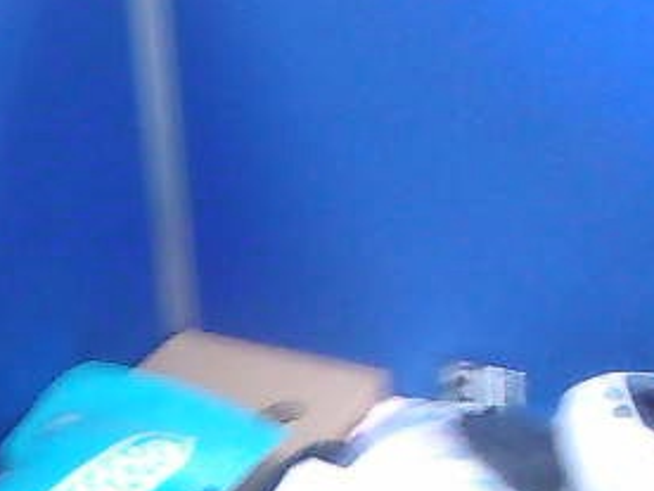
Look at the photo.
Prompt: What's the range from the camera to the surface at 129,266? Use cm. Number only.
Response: 76

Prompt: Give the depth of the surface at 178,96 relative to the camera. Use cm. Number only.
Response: 75

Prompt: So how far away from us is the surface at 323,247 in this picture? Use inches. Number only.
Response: 29

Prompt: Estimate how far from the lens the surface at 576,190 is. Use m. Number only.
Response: 0.65

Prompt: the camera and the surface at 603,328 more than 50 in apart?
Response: No

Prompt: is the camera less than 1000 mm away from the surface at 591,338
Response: Yes

